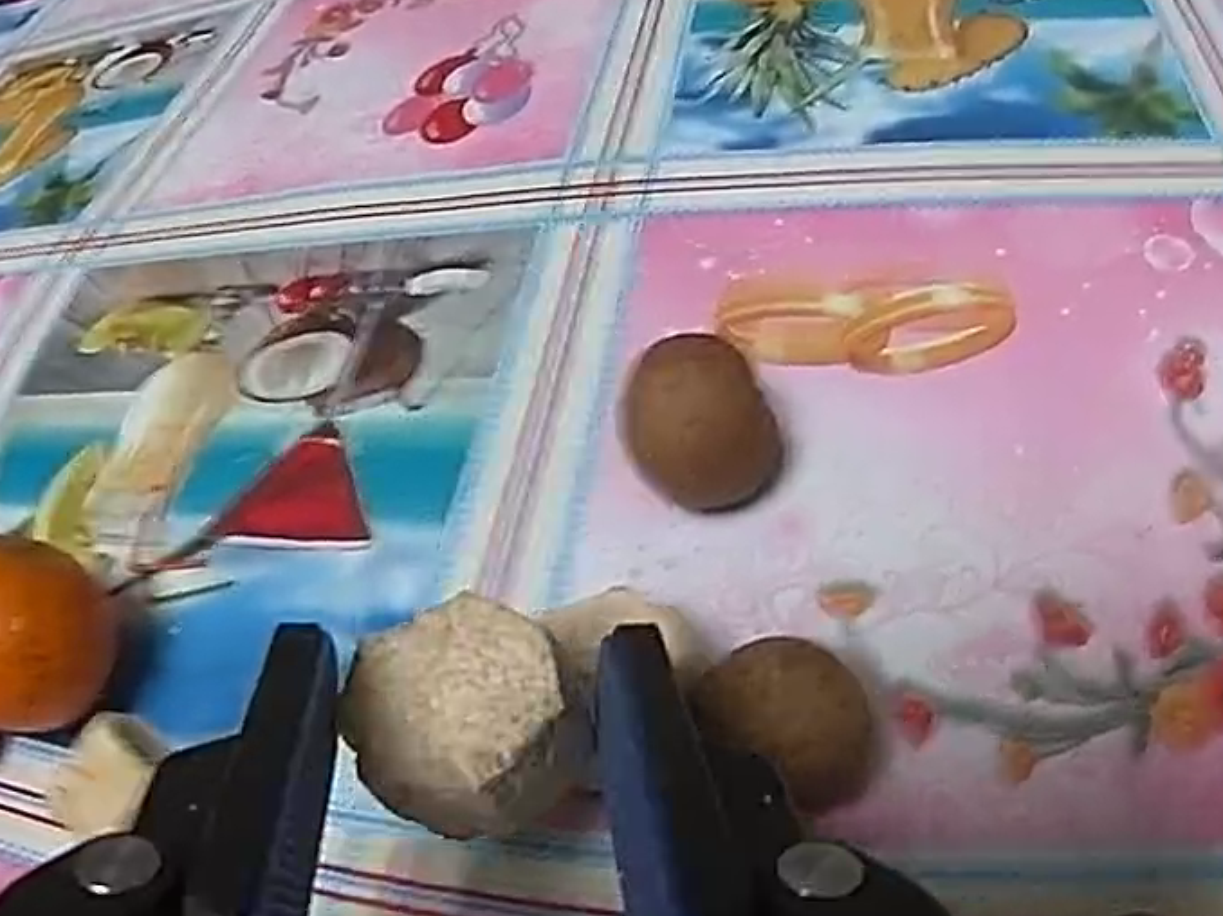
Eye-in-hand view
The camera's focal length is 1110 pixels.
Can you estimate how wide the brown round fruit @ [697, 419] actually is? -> 0.021 m
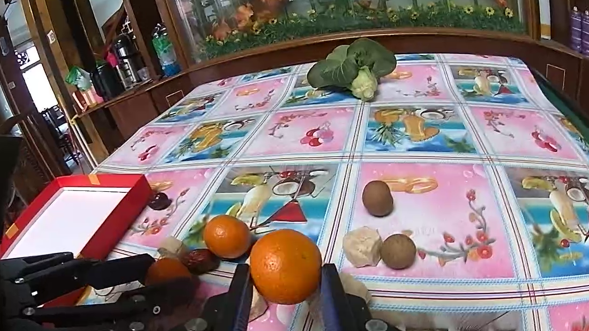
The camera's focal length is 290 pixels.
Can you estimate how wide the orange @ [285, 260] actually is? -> 0.028 m
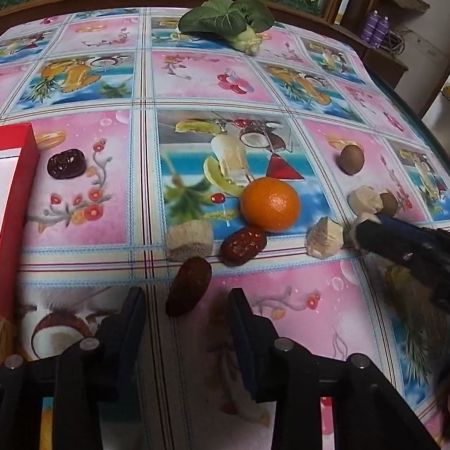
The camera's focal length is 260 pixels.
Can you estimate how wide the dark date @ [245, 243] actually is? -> 0.017 m
